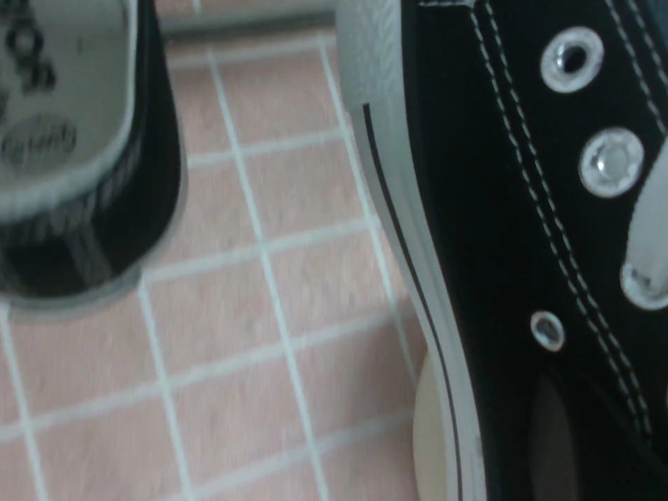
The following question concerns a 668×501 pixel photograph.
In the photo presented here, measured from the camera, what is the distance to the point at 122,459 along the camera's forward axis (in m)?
0.233

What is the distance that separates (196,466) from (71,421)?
4.8 centimetres

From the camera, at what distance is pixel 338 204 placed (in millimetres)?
273

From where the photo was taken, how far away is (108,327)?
0.791ft

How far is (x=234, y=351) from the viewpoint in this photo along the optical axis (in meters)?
0.250

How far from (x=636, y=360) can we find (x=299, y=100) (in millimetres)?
219

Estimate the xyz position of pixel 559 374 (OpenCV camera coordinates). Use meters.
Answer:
(0.033, 0.018, 0.092)

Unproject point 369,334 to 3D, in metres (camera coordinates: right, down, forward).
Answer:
(0.015, 0.036, 0.265)

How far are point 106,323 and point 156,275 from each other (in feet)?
0.083

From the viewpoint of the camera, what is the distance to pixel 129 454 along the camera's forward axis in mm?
234

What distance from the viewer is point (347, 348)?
0.261 m

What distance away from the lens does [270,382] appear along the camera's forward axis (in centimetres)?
25.1

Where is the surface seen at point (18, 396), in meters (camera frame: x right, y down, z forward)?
(-0.113, 0.052, 0.229)

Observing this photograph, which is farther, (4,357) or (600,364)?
(4,357)

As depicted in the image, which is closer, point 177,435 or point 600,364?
point 600,364

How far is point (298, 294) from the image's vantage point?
261 millimetres

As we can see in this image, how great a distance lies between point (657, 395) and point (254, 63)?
0.232 m

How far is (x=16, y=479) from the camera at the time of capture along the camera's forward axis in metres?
0.224

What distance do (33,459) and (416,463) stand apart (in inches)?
5.62

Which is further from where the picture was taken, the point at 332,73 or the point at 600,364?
the point at 332,73

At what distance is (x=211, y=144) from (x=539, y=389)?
7.86 inches
